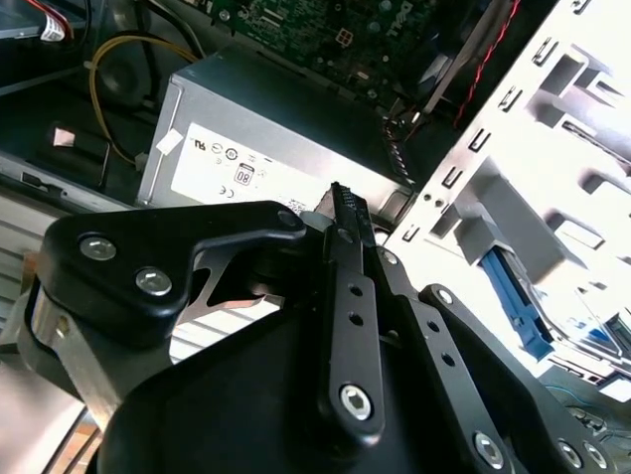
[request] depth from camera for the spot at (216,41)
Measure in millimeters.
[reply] 316 mm
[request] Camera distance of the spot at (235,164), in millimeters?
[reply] 213 mm
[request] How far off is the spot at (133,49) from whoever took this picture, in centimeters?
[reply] 31.9 cm
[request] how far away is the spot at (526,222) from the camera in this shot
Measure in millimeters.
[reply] 309 mm
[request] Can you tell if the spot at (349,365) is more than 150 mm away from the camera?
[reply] no
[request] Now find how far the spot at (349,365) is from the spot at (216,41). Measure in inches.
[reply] 12.5 in
